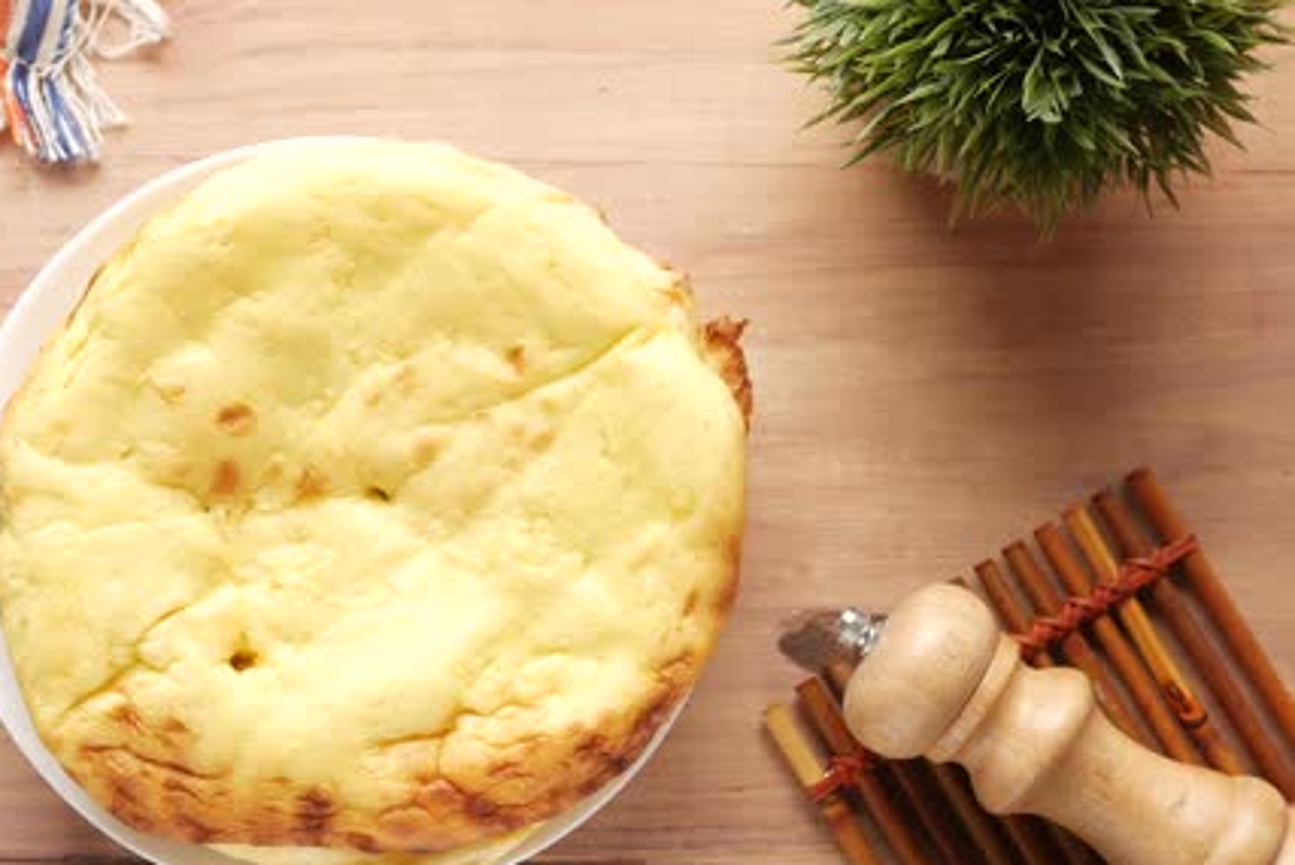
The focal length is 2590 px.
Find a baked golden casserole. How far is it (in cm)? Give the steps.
Position in the image: (368, 511)
Edge pixels: (40, 729), (689, 298)
Span in the image = √((689 − 40)² + (729 − 298)²) = 779 px
Actual span ≈ 20.4 cm
Distance = focal length × actual span ÷ span in the image = 2590 × 20.4 ÷ 779 = 67.8 cm
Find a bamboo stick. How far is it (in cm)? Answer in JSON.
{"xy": [905, 845], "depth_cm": 75.4}
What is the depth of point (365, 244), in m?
0.68
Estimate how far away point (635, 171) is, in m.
0.77
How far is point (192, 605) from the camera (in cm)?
68.3
